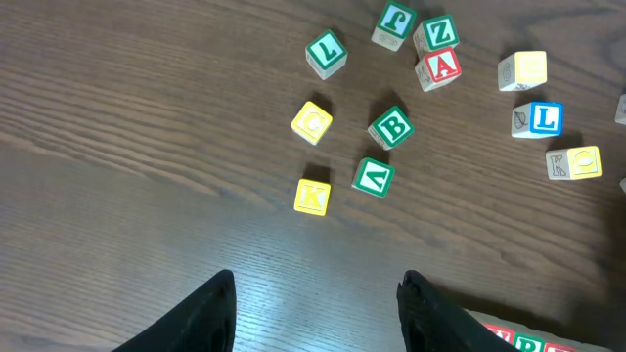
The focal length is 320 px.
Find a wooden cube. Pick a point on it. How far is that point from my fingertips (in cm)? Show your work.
Where the fingertips would meet: pixel (311, 288), depth: about 9.5 cm
Wooden cube: pixel (392, 29), depth: about 30.1 cm
Ahead = object depth - fingertip depth = 30.1 - 9.5 = 20.6 cm
Right of the fingertips: about 7.5 cm
Down from the fingertips: about -17.3 cm
Distance = sqrt(ahead^2 + right^2 + down^2) = sqrt(20.6^2 + 7.5^2 + (-17.3)^2) = 27.9 cm
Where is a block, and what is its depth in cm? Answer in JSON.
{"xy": [522, 68], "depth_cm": 30.0}
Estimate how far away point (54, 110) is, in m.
0.332
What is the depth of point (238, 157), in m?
0.331
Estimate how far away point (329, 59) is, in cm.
30.1
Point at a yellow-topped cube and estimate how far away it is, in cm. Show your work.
Location: (311, 121)
Edge pixels: (301, 136), (321, 109)
Size in the image = sqrt((321 - 301)^2 + (136 - 109)^2) = 34 px
Physical size: about 3.1 cm
Distance = focal length * physical size / size in the image = 320 * 3.1 / 34 = 29.2 cm
